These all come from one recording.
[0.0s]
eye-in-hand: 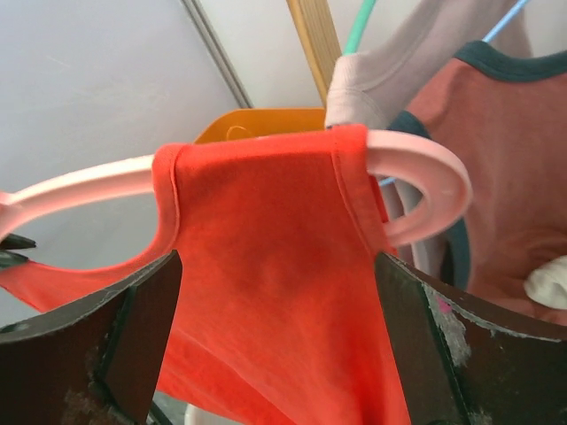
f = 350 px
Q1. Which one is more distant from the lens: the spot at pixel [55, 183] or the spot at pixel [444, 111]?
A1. The spot at pixel [444, 111]

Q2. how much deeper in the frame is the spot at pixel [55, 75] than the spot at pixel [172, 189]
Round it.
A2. About 0.54 m

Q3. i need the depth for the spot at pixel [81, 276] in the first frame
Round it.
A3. About 0.26 m

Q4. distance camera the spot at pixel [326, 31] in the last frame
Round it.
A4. About 0.41 m

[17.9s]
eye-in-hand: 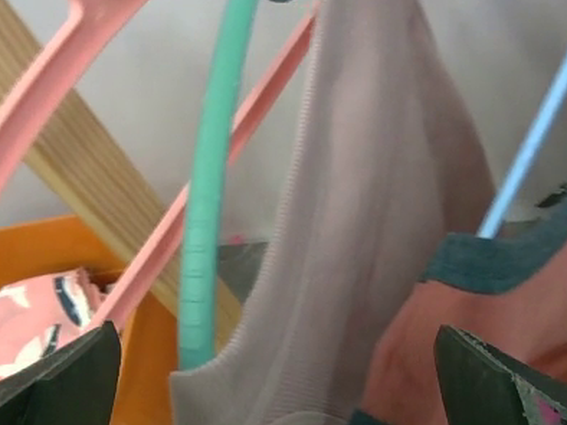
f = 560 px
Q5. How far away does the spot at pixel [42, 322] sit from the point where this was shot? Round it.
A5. About 0.65 m

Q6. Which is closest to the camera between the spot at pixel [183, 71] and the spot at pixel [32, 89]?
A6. The spot at pixel [32, 89]

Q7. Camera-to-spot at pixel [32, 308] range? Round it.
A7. About 0.66 m

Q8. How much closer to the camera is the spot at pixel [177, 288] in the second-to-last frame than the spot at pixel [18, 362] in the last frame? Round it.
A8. 0.49 m

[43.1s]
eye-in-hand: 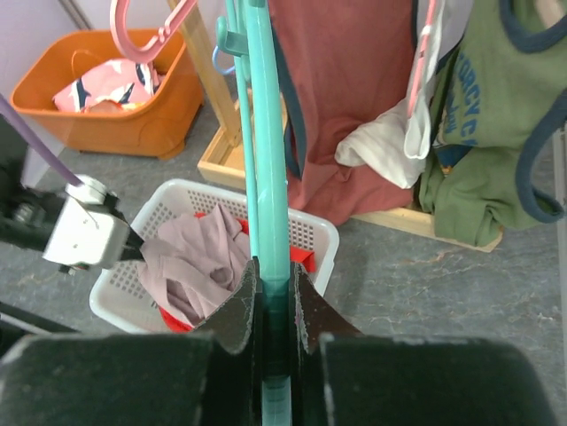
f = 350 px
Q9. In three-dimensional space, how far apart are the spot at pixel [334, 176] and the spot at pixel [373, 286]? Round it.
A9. About 0.20 m

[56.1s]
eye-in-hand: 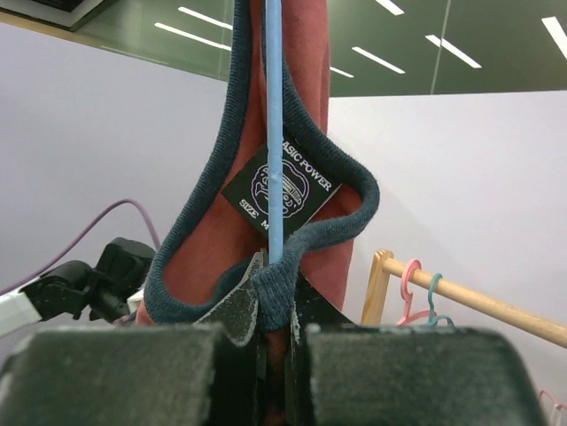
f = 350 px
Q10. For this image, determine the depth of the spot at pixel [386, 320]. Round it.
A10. About 0.94 m

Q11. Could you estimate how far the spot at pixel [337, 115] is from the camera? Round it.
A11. About 1.07 m

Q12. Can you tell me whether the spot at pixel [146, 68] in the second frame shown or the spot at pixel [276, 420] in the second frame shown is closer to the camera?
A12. The spot at pixel [276, 420] in the second frame shown

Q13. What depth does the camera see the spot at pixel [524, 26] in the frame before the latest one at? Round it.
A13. About 0.34 m

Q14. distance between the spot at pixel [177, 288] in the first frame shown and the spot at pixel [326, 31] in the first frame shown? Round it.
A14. About 0.37 m

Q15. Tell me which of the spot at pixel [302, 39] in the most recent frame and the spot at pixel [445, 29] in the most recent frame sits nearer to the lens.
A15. The spot at pixel [302, 39] in the most recent frame

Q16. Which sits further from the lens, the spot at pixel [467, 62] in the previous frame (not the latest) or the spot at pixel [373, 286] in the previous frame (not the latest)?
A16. The spot at pixel [373, 286] in the previous frame (not the latest)

